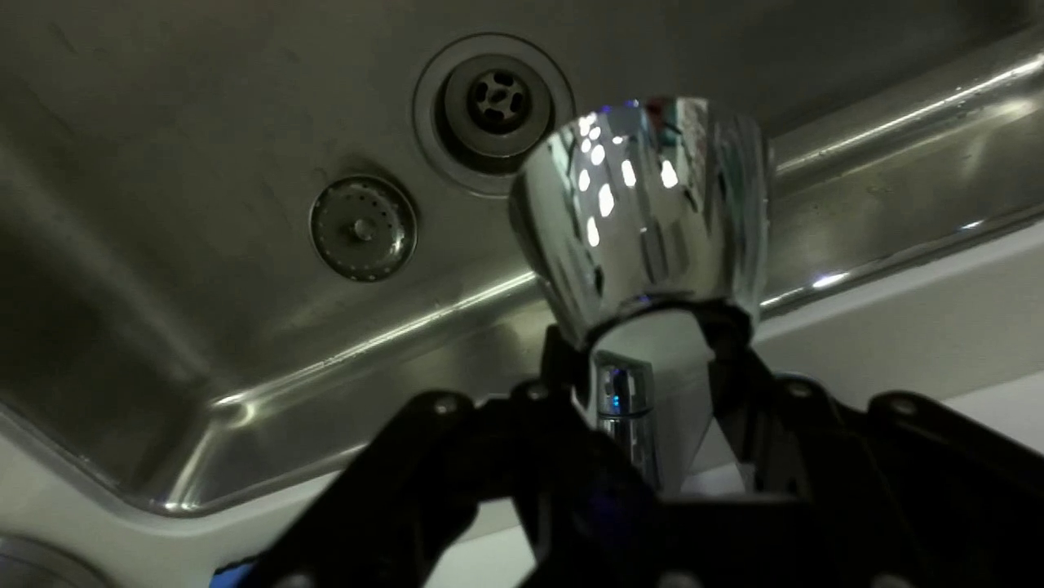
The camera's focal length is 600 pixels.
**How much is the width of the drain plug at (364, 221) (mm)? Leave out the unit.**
75

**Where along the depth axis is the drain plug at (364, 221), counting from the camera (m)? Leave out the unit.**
0.441

